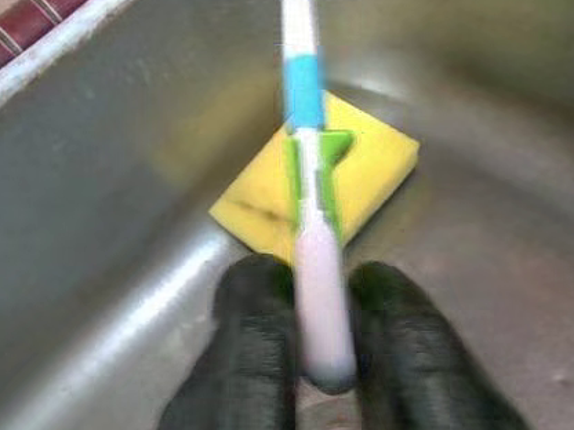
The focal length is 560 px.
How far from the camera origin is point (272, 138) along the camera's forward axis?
291 mm

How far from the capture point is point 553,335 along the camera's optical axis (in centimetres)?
23.5

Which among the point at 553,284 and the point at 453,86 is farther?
the point at 453,86

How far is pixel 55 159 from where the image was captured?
0.695 feet

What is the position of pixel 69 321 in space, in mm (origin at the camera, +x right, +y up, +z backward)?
(-104, -51, -260)

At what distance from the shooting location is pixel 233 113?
266 mm

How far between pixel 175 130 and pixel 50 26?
0.070m

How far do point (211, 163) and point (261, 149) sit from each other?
31 millimetres

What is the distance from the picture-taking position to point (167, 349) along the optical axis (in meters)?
0.278

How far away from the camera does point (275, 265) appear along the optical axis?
9.2 centimetres

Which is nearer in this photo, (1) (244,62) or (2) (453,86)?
(1) (244,62)

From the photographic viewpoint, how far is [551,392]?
0.224 metres

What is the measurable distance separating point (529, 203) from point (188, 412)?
9.58 inches

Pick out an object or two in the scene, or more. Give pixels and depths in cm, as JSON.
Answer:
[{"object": "toothbrush", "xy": [304, 203], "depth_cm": 9.8}]

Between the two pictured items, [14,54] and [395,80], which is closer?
[14,54]

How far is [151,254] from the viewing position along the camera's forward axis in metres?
0.275

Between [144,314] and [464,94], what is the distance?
0.199 metres

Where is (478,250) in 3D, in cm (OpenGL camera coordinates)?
(9.0, -1.7, -26.4)
